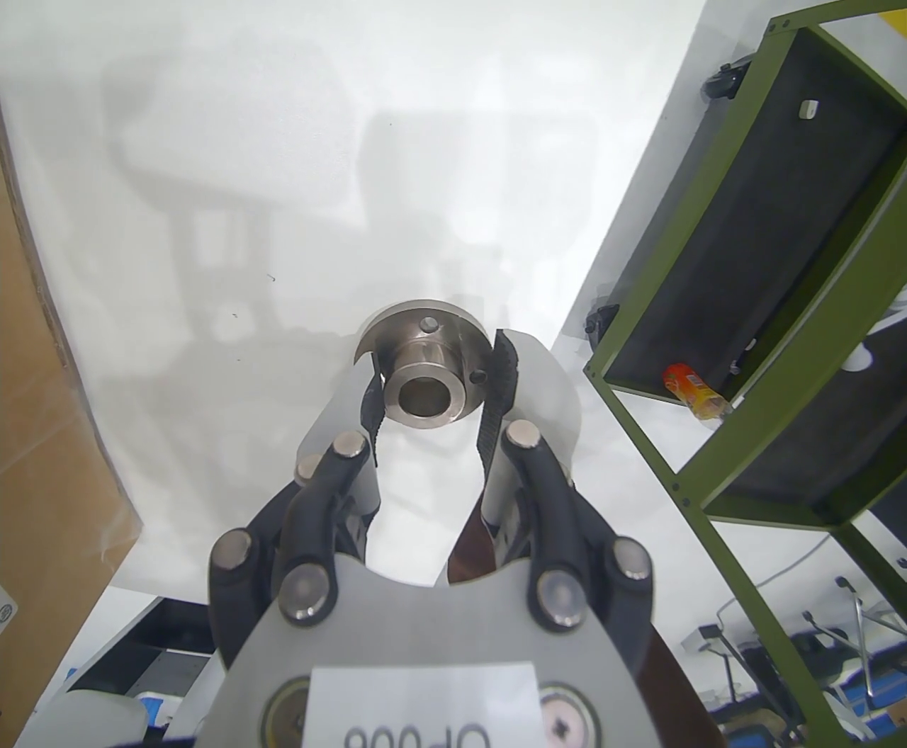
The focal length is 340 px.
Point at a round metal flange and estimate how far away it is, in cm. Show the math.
Pixel: (433, 349)
Edge pixels: (396, 305), (461, 417)
Span in the image = √((461 - 396)² + (417 - 305)²) = 129 px
Actual span ≈ 4.5 cm
Depth = focal length · actual span / span in the image = 340 · 4.5 / 129 = 11.9 cm
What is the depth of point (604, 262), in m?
0.721
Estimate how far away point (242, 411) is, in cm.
15.1
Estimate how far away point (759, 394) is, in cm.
38.8
